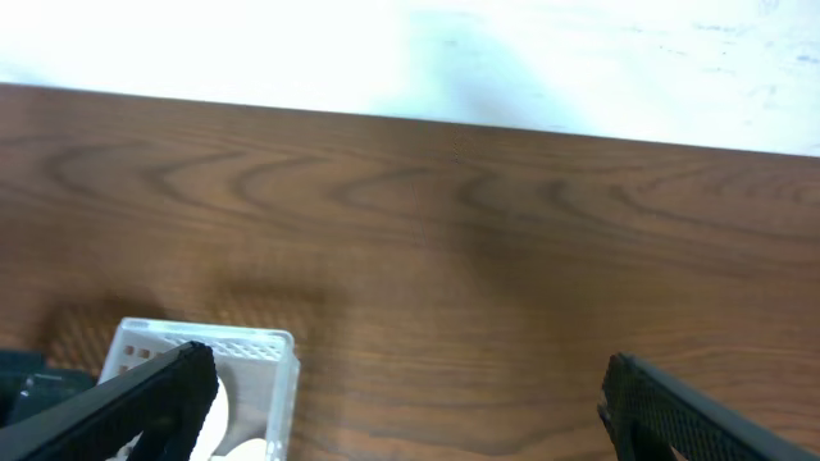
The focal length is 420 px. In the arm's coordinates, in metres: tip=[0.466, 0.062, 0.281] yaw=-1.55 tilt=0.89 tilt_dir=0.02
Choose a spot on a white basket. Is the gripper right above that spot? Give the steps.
White basket: pixel (258, 363)
Spot straight below the gripper: (404, 420)
Offset right in the picture ≈ -0.129 m
Offset up in the picture ≈ 0.044 m
Picture right, in the arm's axes = (cos(yaw), sin(yaw)) = (cos(-1.55), sin(-1.55)) = (0.021, -1.000)
Picture up, in the arm's axes = (-sin(yaw), cos(yaw)) = (1.000, 0.021)
Move = offset right × picture right + offset up × picture up = -0.129 × (0.021, -1.000) + 0.044 × (1.000, 0.021) = (0.041, 0.130) m
Target = tip + move = (0.466, 0.062) + (0.041, 0.130) = (0.507, 0.192) m
Length of the move = √(0.041² + 0.130²) = 0.136 m
Lined up (within 0.02 m)? 0.136 ≥ 0.02, so no
